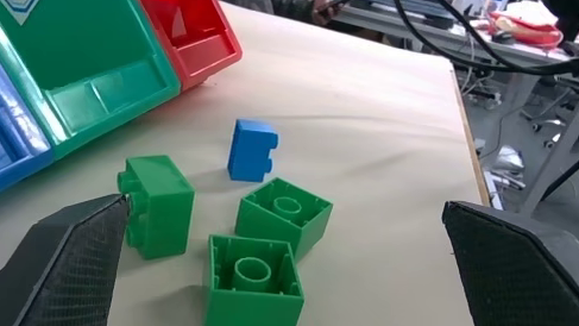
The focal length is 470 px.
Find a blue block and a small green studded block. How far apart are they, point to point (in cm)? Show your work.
Blue block: pixel (256, 137), depth ≈ 25.8 cm
Small green studded block: pixel (157, 187), depth ≈ 18.5 cm
Gap across the image ≈ 4.7 cm
Depth gap = 25.8 - 18.5 = 7.3 cm
Total distance = √(gap across the image² + depth gap²) = √(4.7² + 7.3²) = 8.7 cm
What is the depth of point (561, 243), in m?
0.073
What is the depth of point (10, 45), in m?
0.193
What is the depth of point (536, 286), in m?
0.071
